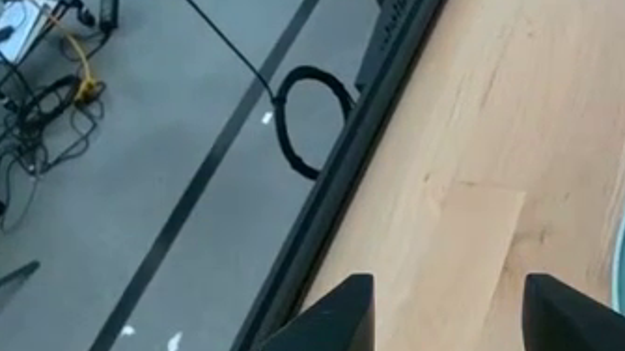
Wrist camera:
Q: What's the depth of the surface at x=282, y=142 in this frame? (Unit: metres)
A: About 1.426 metres.
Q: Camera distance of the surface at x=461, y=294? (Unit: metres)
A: About 0.325 metres.
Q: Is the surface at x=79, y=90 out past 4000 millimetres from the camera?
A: No.
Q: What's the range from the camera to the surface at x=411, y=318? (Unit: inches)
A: About 13.0 inches.
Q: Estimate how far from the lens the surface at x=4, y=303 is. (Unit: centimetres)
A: About 204.3 centimetres.
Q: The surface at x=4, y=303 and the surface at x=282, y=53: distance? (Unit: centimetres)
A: About 122.9 centimetres.
